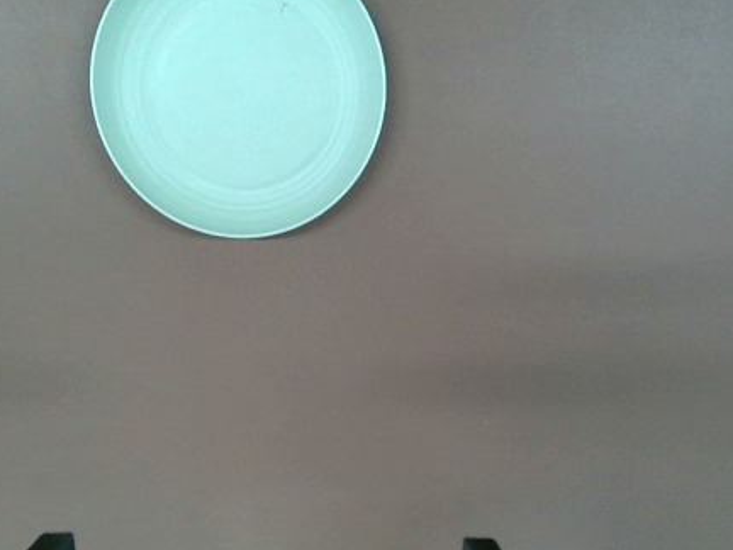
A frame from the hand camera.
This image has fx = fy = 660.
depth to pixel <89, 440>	22.8 inches
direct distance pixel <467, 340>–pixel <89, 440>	14.1 inches
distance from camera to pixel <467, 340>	23.1 inches
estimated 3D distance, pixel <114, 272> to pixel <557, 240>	15.0 inches
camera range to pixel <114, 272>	21.7 inches
